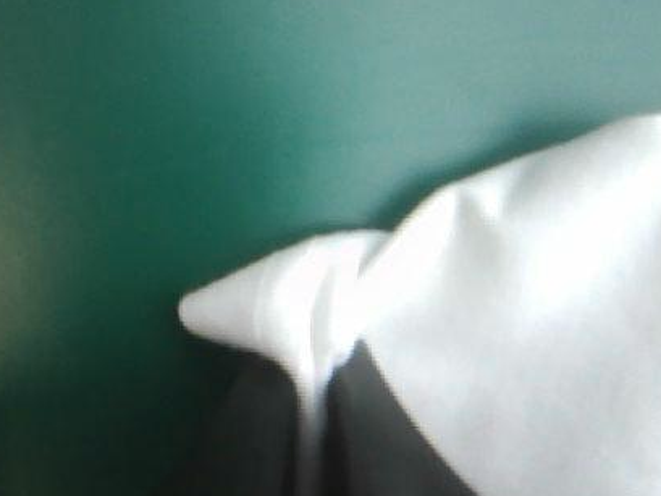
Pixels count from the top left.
For this image, determine the depth of the spot at pixel (361, 475). (Unit: metres)
Answer: about 0.083 meters
For this image, determine the depth of the spot at pixel (542, 54). (Unit: metres)
Answer: about 0.117 meters
For this image, determine the depth of the spot at pixel (556, 222). (Unit: metres)
Answer: about 0.116 meters
For this image, determine the depth of the spot at pixel (618, 383). (Unit: metres)
Answer: about 0.120 meters
For this image, determine the depth of the spot at pixel (498, 474). (Unit: metres)
Answer: about 0.120 meters
For this image, determine the depth of the spot at pixel (505, 272). (Unit: metres)
Answer: about 0.116 meters
